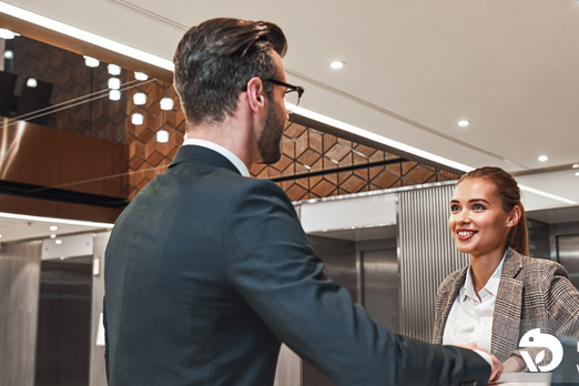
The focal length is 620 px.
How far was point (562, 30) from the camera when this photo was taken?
3.12 meters

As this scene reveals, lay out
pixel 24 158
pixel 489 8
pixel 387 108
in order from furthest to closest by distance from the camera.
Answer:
pixel 24 158
pixel 387 108
pixel 489 8

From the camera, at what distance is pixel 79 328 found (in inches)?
305

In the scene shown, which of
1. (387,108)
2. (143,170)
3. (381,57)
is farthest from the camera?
(143,170)

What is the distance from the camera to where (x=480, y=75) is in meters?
3.77

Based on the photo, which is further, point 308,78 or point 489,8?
point 308,78

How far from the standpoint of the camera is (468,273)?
1.96 metres

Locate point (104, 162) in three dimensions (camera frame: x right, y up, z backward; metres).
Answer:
(-2.28, 0.38, -7.76)

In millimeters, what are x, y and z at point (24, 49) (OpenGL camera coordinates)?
(-2796, 1523, -6675)

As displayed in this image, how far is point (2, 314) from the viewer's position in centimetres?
712

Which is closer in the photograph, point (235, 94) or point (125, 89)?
point (235, 94)

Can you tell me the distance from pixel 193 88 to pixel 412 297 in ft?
17.5

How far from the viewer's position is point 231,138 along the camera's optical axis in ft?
3.64

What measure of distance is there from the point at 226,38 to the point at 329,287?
0.52 metres

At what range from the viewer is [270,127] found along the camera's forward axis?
1166 millimetres

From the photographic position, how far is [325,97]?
13.7ft

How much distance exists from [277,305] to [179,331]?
199 millimetres

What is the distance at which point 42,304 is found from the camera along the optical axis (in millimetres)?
7567

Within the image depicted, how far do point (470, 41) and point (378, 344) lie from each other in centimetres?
286

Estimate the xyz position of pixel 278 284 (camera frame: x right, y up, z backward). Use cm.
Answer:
(-1, -12, -81)

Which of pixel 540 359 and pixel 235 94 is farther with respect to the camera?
pixel 235 94

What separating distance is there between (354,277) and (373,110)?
9.40 feet

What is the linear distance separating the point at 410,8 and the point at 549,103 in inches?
69.6
